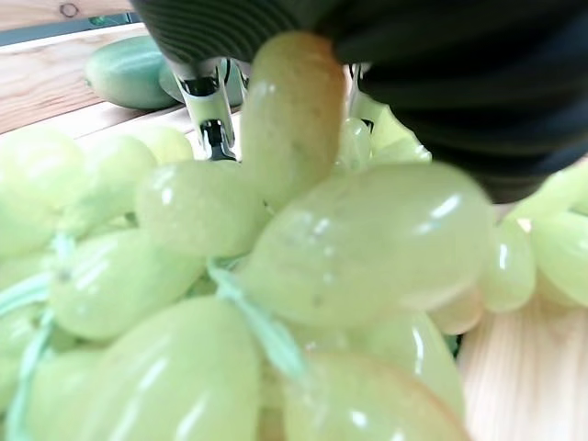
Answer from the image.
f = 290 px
Tell me the distance between pixel x=232, y=135 and pixel x=95, y=278. In mm, please. No need to be exact. Answer: 89 millimeters.
How far into the scene is pixel x=223, y=265, counting from the camera? In mm, please. No need to be exact. Answer: 72 millimeters.
Is pixel x=232, y=135 in front of pixel x=95, y=278, as seen from the camera? (yes/no) Answer: No.
Measure pixel x=349, y=34 to pixel x=529, y=300, straight line. In mm, please. No need to be exact. Answer: 133 millimeters.
Pixel x=349, y=34 and pixel x=112, y=233: which of them is farther from the lens? Answer: Pixel x=112, y=233.
Check which of pixel x=29, y=297 and pixel x=529, y=300 is farther from the camera. Answer: Pixel x=529, y=300.
